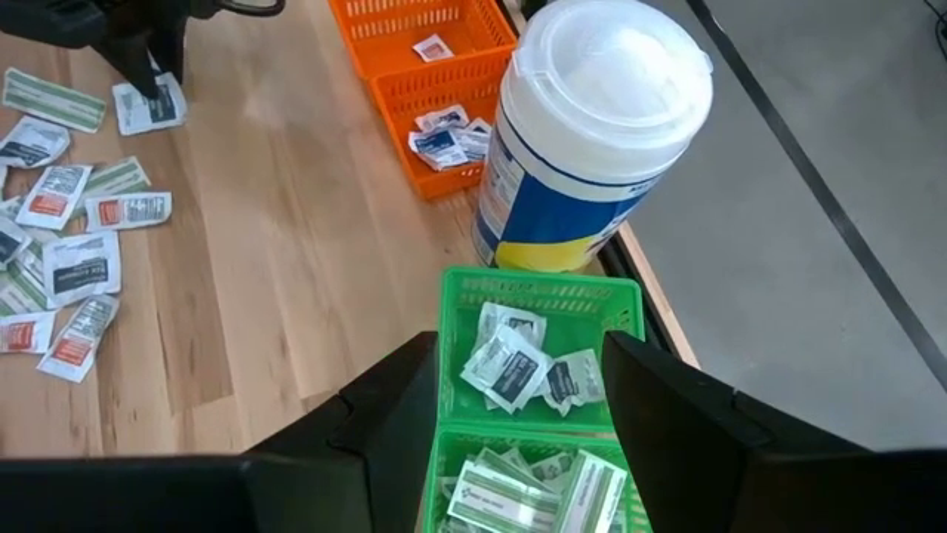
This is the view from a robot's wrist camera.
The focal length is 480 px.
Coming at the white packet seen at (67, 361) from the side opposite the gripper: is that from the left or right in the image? left
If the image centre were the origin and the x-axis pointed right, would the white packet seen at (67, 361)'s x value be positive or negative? negative
